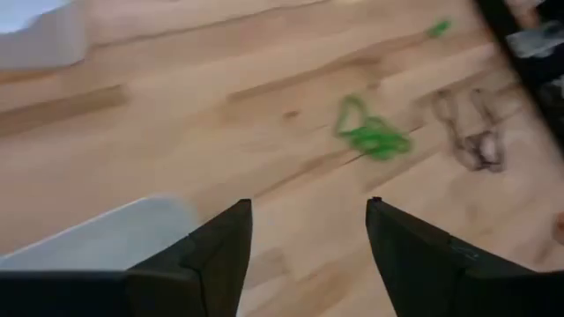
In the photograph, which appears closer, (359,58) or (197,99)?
(197,99)

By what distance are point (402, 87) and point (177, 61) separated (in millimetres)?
318

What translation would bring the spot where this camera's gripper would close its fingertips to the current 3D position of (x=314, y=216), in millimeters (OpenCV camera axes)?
(24, 44, 219)

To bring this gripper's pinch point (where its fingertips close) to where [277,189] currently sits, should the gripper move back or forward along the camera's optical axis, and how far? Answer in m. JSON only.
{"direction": "forward", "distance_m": 0.212}

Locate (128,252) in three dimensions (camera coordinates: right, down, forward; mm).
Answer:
(-140, 81, 254)

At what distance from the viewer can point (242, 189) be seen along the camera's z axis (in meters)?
0.309

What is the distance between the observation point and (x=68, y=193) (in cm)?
25.4

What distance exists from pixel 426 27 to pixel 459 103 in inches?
5.63

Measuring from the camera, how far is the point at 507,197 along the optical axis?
447 mm

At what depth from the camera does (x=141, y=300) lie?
0.129 feet

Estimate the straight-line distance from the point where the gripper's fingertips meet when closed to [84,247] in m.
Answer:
0.201

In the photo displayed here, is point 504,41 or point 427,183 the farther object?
point 504,41

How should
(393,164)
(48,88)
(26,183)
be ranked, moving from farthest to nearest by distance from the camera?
(393,164)
(48,88)
(26,183)

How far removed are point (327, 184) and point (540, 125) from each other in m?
0.476

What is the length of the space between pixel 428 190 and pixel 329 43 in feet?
0.817

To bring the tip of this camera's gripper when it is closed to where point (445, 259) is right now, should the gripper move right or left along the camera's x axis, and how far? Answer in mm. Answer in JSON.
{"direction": "right", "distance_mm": 25}

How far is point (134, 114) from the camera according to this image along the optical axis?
0.290 meters

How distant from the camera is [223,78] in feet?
1.094

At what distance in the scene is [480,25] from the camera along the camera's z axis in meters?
0.544

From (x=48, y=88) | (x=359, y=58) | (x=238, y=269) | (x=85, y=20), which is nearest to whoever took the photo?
(x=238, y=269)

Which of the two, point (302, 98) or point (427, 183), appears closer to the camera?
point (302, 98)

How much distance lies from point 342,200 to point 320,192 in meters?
0.030

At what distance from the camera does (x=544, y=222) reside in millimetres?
462

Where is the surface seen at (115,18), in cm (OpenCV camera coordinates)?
(-18.4, -15.6, 30.8)

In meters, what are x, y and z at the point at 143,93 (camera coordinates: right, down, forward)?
(-0.148, -0.071, 0.298)

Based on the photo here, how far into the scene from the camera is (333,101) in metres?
0.379

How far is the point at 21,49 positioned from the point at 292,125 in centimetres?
26.1
